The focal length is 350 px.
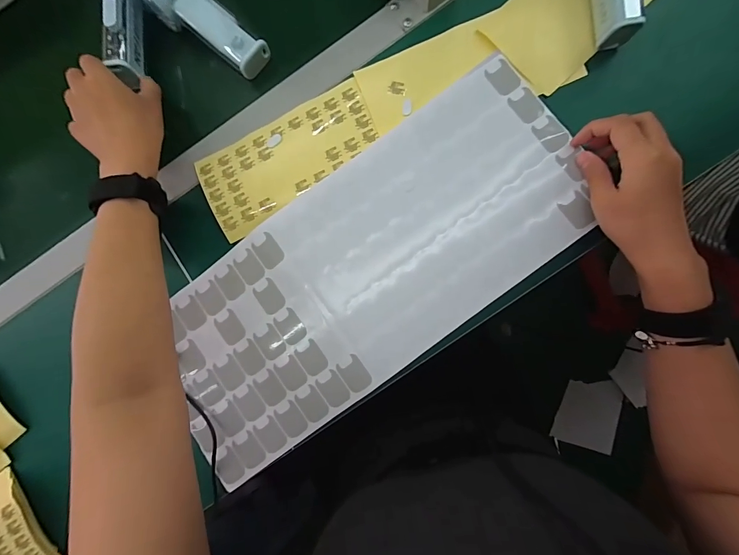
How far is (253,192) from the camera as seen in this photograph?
0.373 metres

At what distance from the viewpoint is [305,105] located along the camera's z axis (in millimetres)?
381

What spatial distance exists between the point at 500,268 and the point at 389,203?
0.126 m

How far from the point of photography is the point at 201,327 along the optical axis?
0.358 m

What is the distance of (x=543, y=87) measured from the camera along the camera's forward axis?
0.358 m

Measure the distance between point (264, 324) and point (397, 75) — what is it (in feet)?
0.974

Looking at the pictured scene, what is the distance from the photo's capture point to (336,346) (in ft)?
1.106

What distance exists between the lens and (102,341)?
0.256m

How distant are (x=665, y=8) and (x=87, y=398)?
610 mm

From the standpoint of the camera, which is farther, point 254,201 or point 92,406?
point 254,201

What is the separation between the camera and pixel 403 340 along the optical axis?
1.105ft

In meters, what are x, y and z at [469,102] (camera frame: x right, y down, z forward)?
(0.099, -0.173, 0.344)

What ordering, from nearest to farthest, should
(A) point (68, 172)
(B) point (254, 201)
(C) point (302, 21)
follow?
(B) point (254, 201) → (A) point (68, 172) → (C) point (302, 21)

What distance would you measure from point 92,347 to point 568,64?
1.637ft

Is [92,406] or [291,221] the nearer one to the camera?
[92,406]

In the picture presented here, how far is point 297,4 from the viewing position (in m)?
0.633

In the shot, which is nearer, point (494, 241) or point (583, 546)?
point (583, 546)

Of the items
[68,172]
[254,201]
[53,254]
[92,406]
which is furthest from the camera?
[68,172]

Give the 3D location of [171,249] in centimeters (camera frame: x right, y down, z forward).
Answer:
(-22.0, -3.1, 38.4)

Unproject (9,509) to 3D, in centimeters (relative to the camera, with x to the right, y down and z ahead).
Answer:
(-37.0, 23.8, 35.7)

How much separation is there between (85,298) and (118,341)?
0.045 m

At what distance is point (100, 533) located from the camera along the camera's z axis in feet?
0.667

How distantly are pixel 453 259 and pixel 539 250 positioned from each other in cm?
8.2
